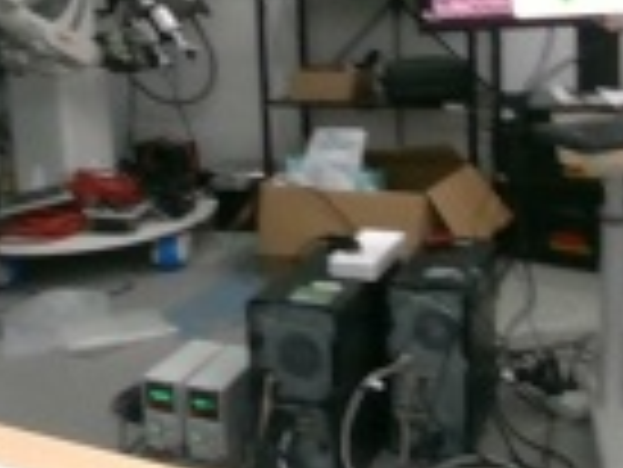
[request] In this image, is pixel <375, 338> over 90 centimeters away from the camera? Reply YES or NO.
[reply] YES.
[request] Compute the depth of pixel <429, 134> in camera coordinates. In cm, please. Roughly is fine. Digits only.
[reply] 327
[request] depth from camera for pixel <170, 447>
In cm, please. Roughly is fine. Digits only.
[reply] 195
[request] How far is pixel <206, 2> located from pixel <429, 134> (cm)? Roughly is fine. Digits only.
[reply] 94
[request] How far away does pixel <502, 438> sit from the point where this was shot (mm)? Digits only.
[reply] 1983
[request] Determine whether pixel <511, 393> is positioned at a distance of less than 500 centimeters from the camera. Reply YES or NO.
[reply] YES.
